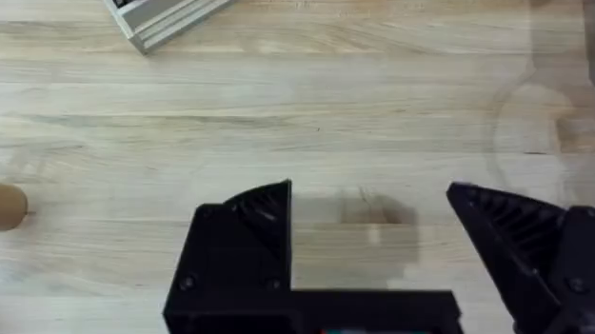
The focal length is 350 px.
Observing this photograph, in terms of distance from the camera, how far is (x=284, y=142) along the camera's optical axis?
1.491 ft

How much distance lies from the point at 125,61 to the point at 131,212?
213 millimetres

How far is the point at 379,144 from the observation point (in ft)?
1.485

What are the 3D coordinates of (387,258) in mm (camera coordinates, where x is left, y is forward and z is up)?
(-110, 425, -112)

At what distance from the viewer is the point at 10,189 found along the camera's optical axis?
1.408 feet

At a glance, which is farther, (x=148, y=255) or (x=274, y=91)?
(x=274, y=91)

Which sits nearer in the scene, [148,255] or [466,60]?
[148,255]

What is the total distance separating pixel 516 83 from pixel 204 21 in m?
0.436

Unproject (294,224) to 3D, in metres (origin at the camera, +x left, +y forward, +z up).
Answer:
(0.004, 0.434, -0.072)

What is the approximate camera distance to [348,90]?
46.8 cm

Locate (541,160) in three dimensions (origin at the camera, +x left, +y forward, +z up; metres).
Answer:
(-0.310, 0.446, 0.008)

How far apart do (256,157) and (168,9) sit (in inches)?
9.24

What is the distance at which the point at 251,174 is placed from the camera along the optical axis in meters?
0.446

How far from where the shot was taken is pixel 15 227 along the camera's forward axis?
43.5cm

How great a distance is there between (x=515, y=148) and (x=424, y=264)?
0.191 m

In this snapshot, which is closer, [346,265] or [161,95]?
[346,265]

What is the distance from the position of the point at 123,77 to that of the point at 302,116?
0.255 metres

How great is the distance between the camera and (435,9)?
0.490 m

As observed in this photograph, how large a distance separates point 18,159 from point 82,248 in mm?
153

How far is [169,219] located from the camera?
1.430 ft

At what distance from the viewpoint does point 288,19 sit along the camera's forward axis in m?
0.491
